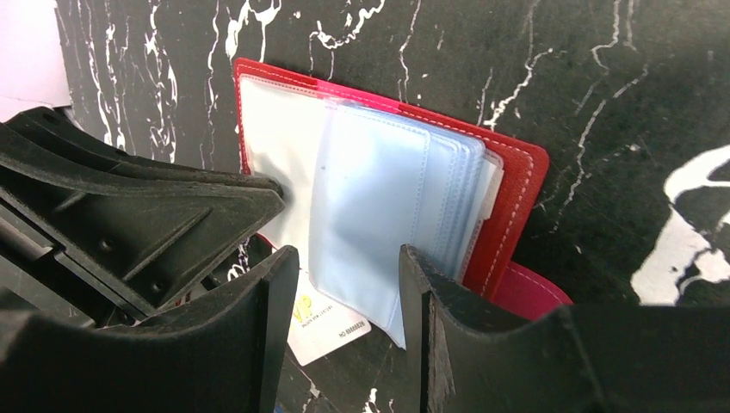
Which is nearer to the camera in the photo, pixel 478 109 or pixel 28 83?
pixel 478 109

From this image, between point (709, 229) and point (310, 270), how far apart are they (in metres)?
0.15

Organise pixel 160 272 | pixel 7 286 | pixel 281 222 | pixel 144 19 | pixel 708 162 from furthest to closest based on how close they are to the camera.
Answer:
pixel 144 19 > pixel 281 222 > pixel 160 272 > pixel 7 286 > pixel 708 162

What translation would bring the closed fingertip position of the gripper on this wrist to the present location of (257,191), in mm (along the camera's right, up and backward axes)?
(-45, 27, -34)

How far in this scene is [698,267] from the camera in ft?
0.32

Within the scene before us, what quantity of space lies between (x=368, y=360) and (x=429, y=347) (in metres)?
0.13

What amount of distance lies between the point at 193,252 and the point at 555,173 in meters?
0.16

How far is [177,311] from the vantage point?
0.08 metres

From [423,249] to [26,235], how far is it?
0.515 ft

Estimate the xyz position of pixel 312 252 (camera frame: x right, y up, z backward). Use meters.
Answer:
(-0.027, -0.021, -0.187)

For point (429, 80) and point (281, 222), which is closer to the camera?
point (429, 80)

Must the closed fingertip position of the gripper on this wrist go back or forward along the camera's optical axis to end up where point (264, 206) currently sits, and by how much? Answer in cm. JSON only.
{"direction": "forward", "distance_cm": 3.8}

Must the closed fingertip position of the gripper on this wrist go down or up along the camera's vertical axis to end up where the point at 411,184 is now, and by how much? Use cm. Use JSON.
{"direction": "up", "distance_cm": 2.7}

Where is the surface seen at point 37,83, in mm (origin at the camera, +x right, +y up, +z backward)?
(-416, 162, -468)

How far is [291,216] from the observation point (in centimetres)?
19.6

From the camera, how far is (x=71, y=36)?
1.282 feet

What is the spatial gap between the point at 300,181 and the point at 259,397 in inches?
4.33

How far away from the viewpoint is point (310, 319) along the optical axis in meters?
0.23

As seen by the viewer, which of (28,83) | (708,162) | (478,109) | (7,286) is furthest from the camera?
(28,83)

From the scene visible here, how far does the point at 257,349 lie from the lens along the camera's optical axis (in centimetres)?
9.1

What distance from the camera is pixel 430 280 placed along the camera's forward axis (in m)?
0.10

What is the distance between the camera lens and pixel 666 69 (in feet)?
0.30

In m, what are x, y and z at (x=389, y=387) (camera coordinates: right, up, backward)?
(0.012, -0.092, -0.192)

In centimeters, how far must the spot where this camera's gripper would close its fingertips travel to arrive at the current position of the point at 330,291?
4.5

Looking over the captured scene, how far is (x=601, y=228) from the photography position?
0.11 metres

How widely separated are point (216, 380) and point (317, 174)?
0.11 metres

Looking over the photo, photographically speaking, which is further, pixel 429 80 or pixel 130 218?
pixel 130 218
